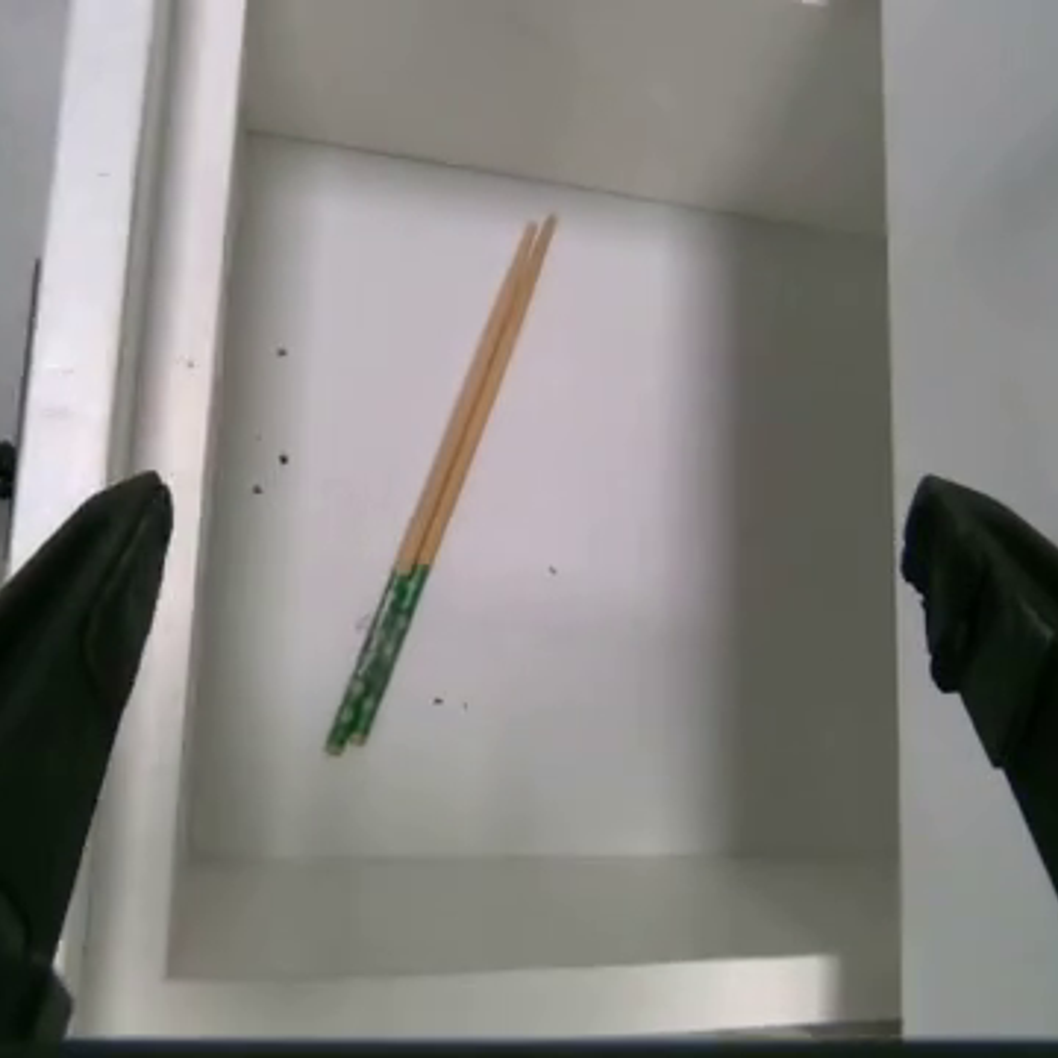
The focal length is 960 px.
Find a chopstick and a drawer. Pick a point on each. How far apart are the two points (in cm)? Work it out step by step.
Chopstick: pixel (368, 686), depth ≈ 37.7 cm
Drawer: pixel (589, 862), depth ≈ 37.9 cm
Difference in the image plane ≈ 11.2 cm
Depth difference = 37.9 - 37.7 = 0.2 cm
Distance = sqrt(difference in the image plane^2 + depth difference^2) = sqrt(11.2^2 + 0.2^2) = 11.2 cm
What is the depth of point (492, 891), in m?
0.326
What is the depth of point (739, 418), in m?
0.426
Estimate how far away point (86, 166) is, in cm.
20.7
